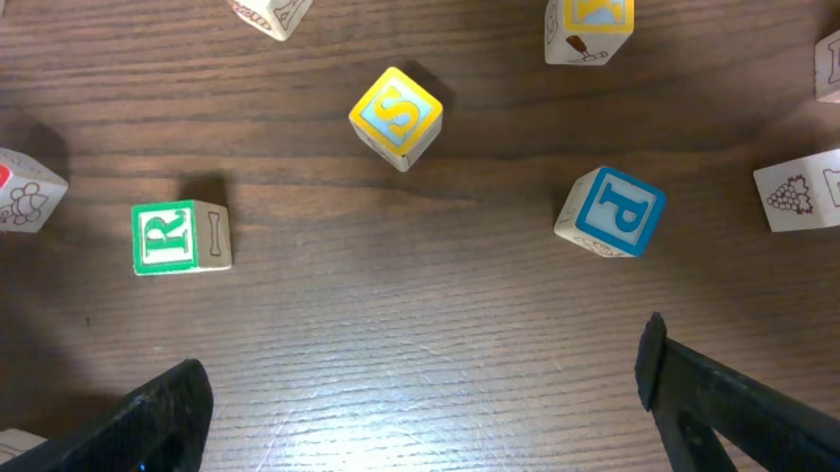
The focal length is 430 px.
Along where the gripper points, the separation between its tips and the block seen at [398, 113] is 11.3 cm.
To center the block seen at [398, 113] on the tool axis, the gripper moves 0.8 cm to the left and 4.3 cm up.
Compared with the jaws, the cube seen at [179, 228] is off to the left.
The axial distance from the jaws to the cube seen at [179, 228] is 9.1 cm.
